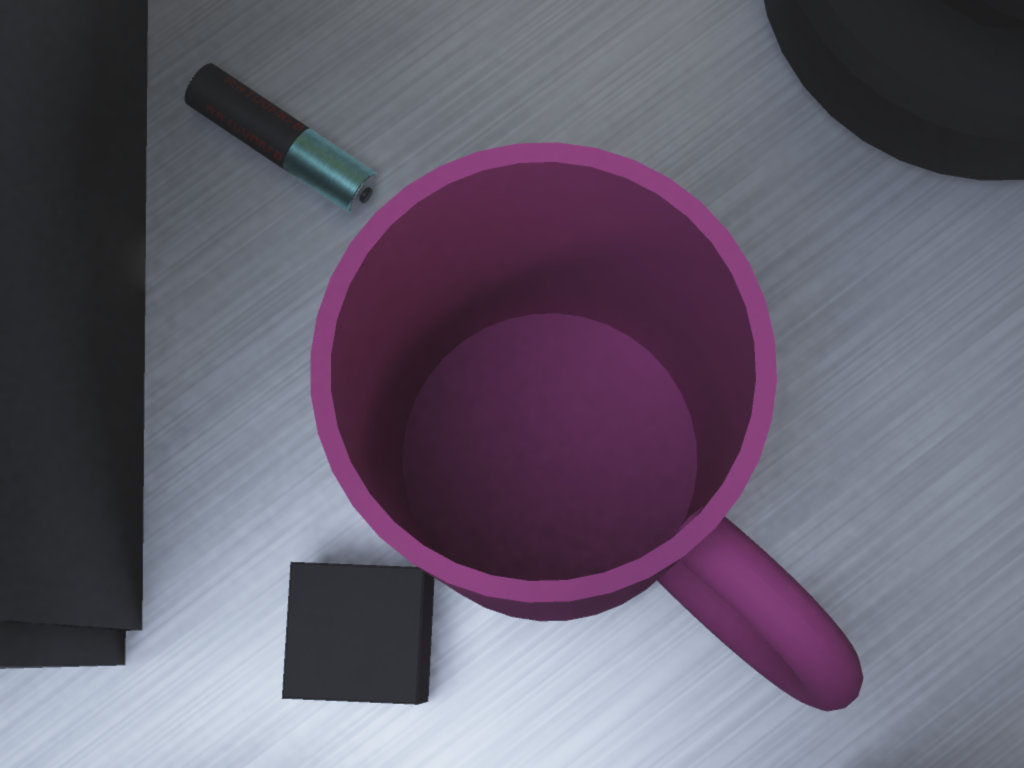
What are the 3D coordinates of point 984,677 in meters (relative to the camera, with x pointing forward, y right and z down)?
(0.346, 0.097, 0.060)

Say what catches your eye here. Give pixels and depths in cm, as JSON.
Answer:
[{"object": "cube", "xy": [358, 633], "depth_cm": 32.6}, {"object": "battery", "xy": [280, 138], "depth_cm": 35.9}]

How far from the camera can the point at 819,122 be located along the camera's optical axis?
367mm

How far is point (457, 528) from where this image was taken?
351 millimetres

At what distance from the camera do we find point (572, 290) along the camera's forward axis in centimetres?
33.3

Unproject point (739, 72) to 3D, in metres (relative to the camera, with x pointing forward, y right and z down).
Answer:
(0.369, 0.049, -0.068)

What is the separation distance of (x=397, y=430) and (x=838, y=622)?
9.9 centimetres

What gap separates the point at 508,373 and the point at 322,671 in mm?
74

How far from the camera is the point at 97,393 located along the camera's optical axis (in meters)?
0.324

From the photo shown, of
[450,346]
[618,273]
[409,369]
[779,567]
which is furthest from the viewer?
[450,346]

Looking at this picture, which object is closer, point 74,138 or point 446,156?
point 74,138

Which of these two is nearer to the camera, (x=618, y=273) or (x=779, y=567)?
(x=779, y=567)

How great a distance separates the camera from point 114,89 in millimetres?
344

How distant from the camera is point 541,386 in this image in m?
0.355

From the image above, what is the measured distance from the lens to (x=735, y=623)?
31.7cm

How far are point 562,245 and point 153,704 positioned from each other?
13.4cm

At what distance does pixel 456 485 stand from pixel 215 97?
9.7cm

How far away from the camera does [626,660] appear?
13.75 inches
